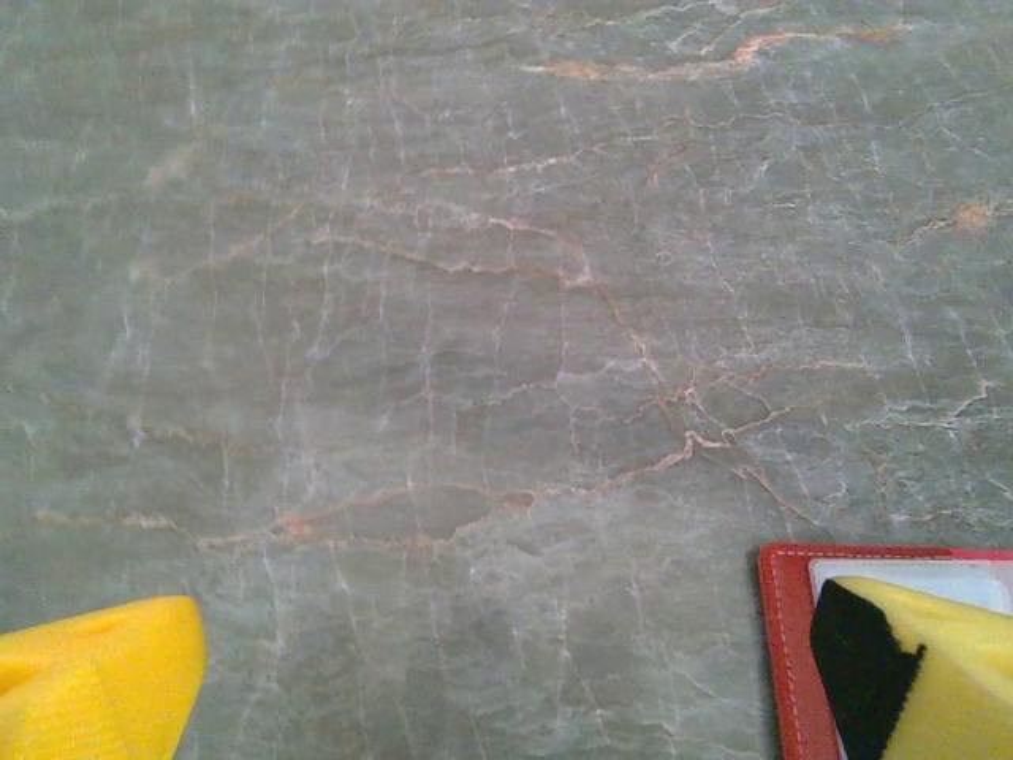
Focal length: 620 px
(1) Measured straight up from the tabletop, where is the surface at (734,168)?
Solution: ~0 inches.
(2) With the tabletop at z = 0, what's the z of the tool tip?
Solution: ~3 inches.
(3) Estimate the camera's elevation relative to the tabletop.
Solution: ~7 inches.
